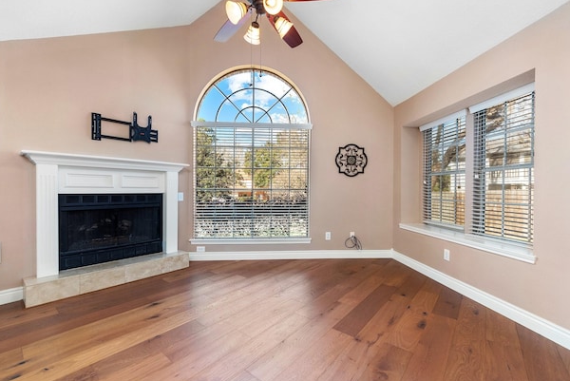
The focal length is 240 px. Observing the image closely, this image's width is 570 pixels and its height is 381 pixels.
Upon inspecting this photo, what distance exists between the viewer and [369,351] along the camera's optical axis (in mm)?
1645

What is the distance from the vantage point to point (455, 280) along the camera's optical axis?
2.72 meters

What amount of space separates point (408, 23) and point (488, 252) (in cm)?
251

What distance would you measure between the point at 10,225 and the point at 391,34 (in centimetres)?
450

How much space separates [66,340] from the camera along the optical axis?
1.69 m

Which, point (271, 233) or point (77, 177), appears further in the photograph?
point (271, 233)

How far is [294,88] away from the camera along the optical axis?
12.5 feet

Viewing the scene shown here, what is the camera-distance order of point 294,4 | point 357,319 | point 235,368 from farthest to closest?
point 294,4 > point 357,319 > point 235,368

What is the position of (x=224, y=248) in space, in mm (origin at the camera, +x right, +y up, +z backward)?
(-932, -890, -3624)

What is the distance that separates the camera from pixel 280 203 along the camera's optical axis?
3.78 meters

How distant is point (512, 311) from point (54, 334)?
12.4ft

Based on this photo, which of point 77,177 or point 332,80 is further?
point 332,80

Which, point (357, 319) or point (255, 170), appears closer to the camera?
point (357, 319)

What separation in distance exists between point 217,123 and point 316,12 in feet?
6.76

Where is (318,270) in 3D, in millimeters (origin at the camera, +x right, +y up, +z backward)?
(452, -1088, -3235)

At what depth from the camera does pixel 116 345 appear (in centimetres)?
165

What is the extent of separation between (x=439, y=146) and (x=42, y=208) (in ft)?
15.9

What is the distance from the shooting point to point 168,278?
2887mm

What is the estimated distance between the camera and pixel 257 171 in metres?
3.75

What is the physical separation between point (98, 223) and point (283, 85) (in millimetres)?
3220

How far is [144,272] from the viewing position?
2.90m

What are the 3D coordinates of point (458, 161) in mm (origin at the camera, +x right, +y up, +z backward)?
(2238, 380, -3131)

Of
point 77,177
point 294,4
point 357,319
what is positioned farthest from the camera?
point 294,4
